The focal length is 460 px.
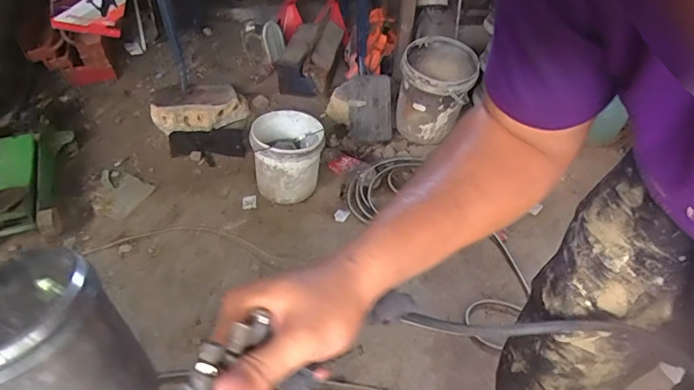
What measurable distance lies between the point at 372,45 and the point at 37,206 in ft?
4.735

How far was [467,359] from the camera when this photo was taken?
1209 mm

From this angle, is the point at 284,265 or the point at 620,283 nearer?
the point at 620,283

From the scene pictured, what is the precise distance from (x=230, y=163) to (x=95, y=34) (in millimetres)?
793

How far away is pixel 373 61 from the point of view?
208.2cm

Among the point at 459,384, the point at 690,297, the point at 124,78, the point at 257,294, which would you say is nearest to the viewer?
the point at 257,294

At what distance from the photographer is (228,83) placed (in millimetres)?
2026

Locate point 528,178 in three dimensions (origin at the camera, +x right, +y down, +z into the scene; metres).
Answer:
(0.161, -0.015, 0.407)

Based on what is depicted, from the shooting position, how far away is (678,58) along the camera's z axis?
245mm

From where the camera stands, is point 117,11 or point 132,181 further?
point 117,11

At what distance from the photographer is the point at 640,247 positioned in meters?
0.520

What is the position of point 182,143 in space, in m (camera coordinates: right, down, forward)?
(-0.655, -0.207, 1.831)

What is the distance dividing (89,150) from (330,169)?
92.0 cm

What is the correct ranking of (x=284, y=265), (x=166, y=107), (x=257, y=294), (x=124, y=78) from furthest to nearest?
(x=124, y=78)
(x=166, y=107)
(x=284, y=265)
(x=257, y=294)

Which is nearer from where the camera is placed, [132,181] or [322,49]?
[132,181]

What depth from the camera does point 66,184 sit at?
161.1cm

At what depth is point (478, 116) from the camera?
1.392 ft

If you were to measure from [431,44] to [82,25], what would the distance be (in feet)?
4.580

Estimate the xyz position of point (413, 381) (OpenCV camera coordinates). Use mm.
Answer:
(169, 476, 1171)

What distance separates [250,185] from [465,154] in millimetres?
1402

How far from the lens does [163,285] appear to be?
1.406 metres

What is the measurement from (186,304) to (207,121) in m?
0.815

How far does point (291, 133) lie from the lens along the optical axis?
1704mm
